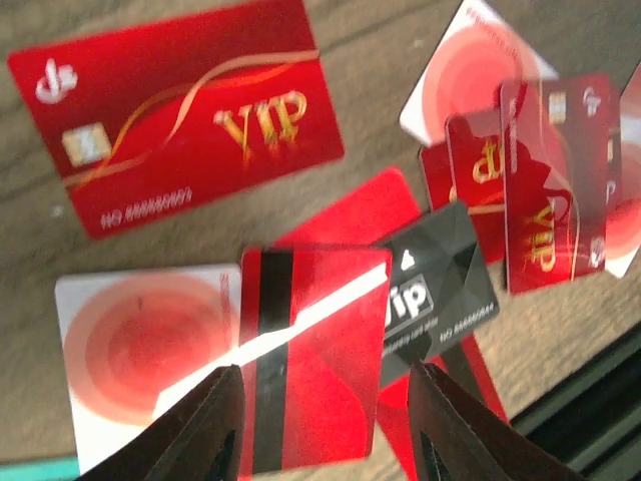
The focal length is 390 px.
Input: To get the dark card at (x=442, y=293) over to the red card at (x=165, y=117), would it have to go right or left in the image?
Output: Left
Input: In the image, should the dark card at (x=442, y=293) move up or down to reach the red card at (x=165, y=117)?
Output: Up
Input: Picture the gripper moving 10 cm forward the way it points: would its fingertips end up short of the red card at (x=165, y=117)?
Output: No
